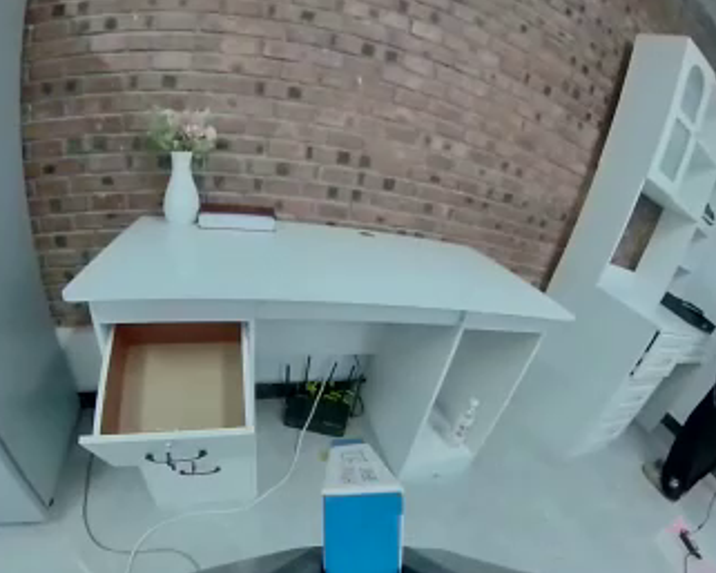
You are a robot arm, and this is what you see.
depth of the surface at column 344, row 244
Roughly is fine. Reply in plain English. Answer: From the viewpoint of this photo, the surface at column 344, row 244 is 1.1 metres away.
If I'm looking through this camera, how far away is the surface at column 380, row 348? Roughly is fine. Reply in plain English. Answer: The surface at column 380, row 348 sits 1.4 metres from the camera.
So how far is the surface at column 97, row 525 from the surface at column 344, row 244? Roughly is fine. Reply in plain English. Answer: Between the surface at column 97, row 525 and the surface at column 344, row 244, the distance is 1.2 metres.
From where the camera stands, is the surface at column 574, row 264 or the surface at column 97, row 525 closer? Reply in plain English. Answer: Out of the surface at column 574, row 264 and the surface at column 97, row 525, closest to the camera is the surface at column 97, row 525.
is the surface at column 480, row 335 closer than 2 metres to the camera Answer: Yes.
Please report the distance between the lens and the surface at column 627, row 190. Roughly is fine. Reply in plain English. Answer: The distance between the lens and the surface at column 627, row 190 is 1.4 metres.
